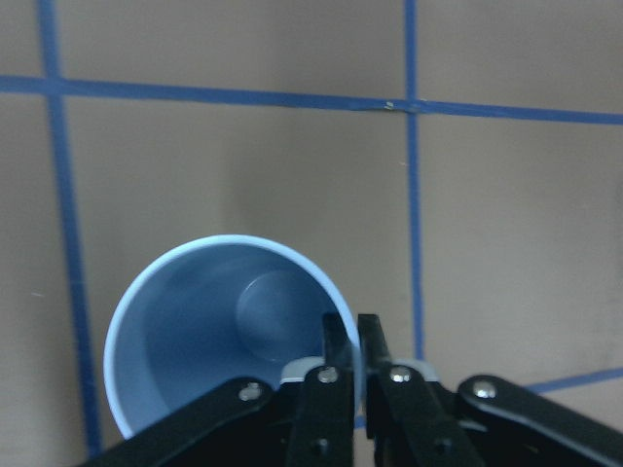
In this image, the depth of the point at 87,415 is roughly 27.8 centimeters.
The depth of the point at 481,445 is 8.0 centimeters.
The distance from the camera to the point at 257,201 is 30.9 centimeters.
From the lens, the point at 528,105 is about 39.8 centimeters away.
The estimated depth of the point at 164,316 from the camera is 18.4 centimeters.
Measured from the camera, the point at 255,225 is 31.0 centimeters away.
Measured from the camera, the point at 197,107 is 28.7 centimeters away.
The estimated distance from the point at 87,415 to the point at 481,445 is 27.2 centimeters.
